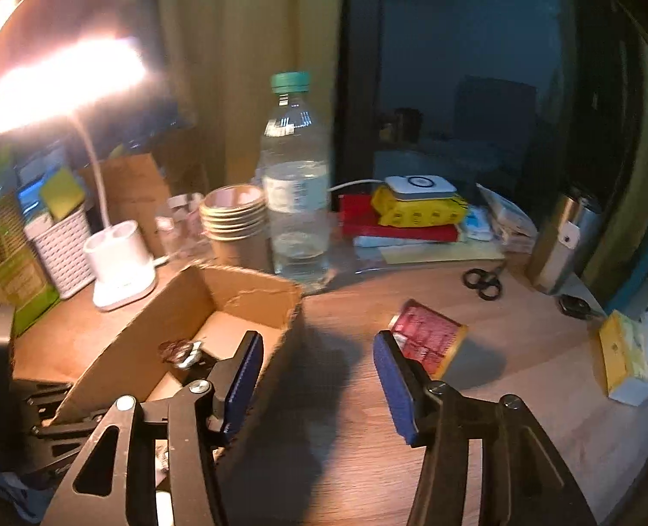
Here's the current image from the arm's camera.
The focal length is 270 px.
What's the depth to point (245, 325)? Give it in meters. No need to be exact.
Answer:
0.26m from the camera.
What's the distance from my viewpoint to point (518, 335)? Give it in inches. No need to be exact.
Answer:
That's 10in.
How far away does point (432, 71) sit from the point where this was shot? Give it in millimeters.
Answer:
Looks like 394mm.
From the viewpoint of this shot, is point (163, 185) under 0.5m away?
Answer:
Yep.
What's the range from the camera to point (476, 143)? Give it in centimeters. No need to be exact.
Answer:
Roughly 49cm from the viewpoint.
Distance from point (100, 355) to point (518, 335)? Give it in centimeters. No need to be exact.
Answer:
Estimated: 42cm.
